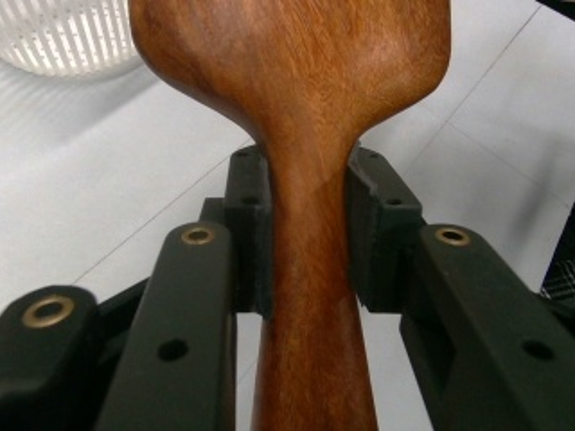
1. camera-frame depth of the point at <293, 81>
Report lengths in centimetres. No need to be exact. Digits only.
8
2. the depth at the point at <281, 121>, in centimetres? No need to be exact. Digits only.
9
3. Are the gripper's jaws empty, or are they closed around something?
They are closed around the narrow part of a brown wooden object.
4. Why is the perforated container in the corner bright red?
It isn't red; it's whitish.
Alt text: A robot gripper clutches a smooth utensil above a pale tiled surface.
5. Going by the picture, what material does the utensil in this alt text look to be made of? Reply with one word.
Wood
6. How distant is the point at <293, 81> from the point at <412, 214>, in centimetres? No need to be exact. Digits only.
4
